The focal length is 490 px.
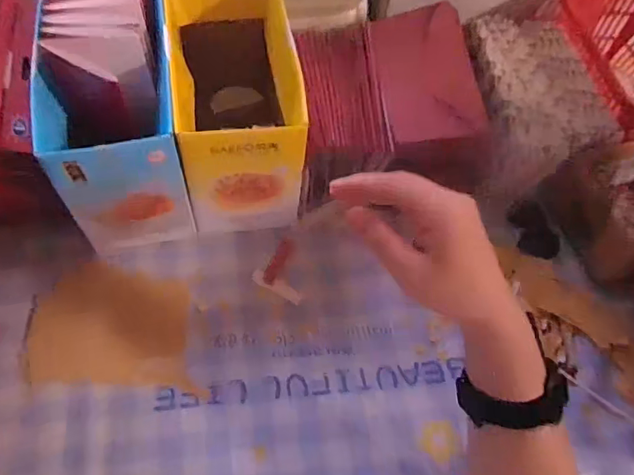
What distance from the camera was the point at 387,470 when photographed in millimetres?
432

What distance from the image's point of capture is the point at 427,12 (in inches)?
22.67

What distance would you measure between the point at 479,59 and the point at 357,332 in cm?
33.4

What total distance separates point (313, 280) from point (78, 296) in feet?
0.806

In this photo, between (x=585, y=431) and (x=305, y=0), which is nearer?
(x=585, y=431)

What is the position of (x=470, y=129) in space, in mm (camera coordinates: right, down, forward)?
(153, -107, 516)

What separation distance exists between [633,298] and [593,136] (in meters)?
0.172

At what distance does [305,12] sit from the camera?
0.667 m

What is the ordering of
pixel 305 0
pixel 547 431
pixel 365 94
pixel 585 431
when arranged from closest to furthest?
pixel 547 431, pixel 585 431, pixel 365 94, pixel 305 0

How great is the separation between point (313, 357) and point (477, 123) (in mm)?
289

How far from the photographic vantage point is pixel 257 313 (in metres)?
0.497

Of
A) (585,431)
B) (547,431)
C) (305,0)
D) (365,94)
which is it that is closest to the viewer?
(547,431)

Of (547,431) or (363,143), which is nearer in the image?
(547,431)

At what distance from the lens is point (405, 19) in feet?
1.880

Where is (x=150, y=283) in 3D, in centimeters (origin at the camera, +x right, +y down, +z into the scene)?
(-17.6, 4.9, 50.0)

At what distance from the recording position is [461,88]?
1.779 ft

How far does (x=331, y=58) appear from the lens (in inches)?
21.68

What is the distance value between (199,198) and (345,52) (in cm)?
23.4

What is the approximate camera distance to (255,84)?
64.2 centimetres

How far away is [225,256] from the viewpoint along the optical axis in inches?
20.51

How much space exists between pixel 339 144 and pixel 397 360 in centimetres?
22.6

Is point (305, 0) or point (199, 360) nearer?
point (199, 360)

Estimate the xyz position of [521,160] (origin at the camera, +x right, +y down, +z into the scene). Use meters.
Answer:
(0.212, -0.079, 0.537)
